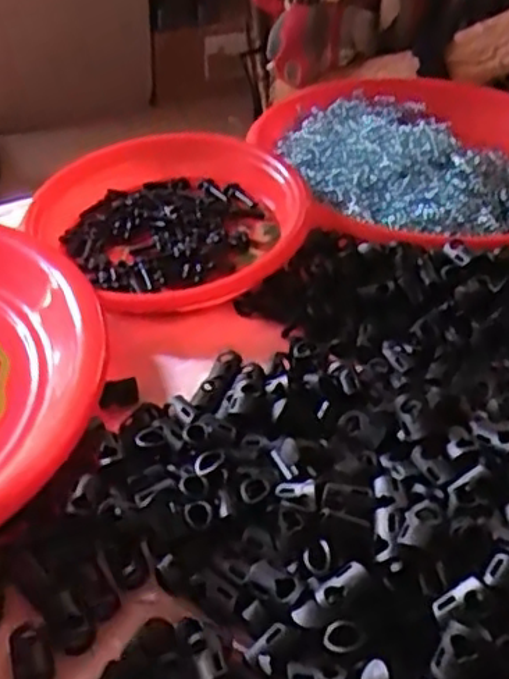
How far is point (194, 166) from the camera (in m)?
0.450
